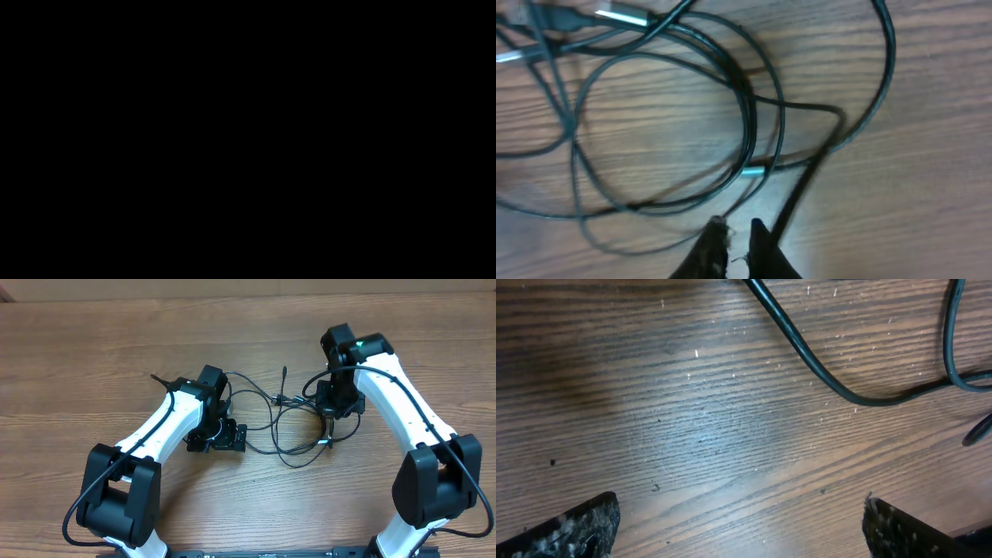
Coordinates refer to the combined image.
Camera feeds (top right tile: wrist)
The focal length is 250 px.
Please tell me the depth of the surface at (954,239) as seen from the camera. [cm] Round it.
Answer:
24
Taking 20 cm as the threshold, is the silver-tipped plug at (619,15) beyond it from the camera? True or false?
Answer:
false
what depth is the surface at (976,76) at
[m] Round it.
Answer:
0.17
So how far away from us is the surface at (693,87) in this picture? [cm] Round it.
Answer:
18
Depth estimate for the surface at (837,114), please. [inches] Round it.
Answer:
7
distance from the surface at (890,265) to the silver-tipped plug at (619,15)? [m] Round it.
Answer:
0.32
